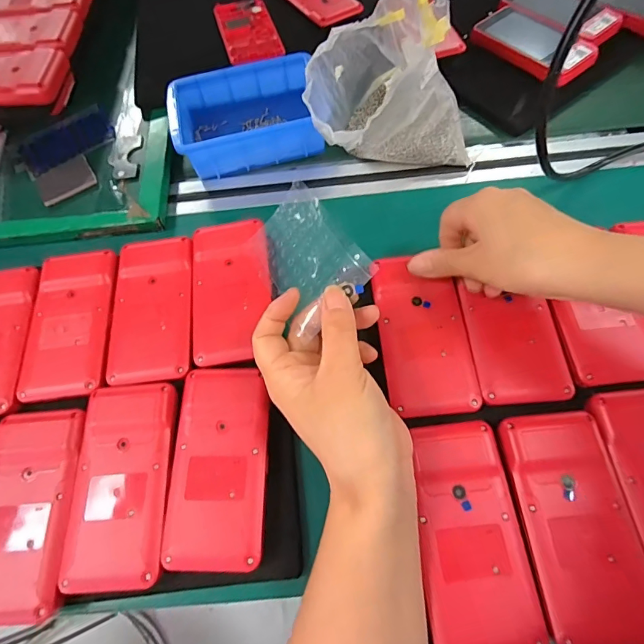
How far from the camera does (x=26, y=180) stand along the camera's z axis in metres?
0.410

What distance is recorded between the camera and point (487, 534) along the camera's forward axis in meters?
0.279

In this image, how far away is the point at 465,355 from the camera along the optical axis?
12.48 inches

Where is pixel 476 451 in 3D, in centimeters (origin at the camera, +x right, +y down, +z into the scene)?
(9.8, 8.0, 29.5)

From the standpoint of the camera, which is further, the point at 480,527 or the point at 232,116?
the point at 232,116

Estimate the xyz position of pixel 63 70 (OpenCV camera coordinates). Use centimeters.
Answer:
(-26.4, -25.7, 40.8)

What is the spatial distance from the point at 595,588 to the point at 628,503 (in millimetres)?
52

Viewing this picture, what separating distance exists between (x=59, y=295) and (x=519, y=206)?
0.349 meters

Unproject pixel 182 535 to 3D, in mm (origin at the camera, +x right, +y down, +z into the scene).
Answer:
(-87, 130, 293)

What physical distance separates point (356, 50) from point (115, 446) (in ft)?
1.231

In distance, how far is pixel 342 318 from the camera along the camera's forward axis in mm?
259

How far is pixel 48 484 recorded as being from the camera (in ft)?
0.997

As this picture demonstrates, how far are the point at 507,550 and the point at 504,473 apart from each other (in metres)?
0.041

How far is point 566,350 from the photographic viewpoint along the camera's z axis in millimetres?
313

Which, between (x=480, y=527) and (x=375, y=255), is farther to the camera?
(x=375, y=255)

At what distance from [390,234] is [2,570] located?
0.372m

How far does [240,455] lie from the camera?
0.990ft

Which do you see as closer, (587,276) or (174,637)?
(587,276)

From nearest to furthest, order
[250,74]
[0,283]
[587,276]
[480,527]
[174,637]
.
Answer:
[587,276] < [480,527] < [0,283] < [250,74] < [174,637]

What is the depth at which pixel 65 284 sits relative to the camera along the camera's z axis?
35.5cm

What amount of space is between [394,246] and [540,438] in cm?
20.0

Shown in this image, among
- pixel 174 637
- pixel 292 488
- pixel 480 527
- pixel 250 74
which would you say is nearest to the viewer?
pixel 480 527

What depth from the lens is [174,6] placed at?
2.216 feet
